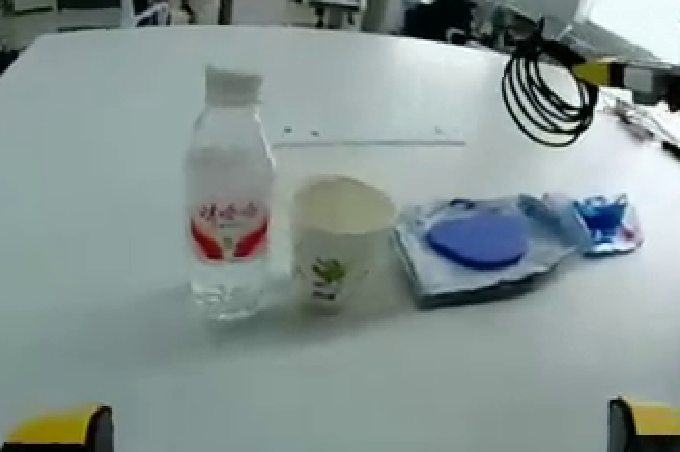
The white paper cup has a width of 6.4 cm.
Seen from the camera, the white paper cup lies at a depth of 30.5 cm.
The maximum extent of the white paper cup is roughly 9.2 cm.
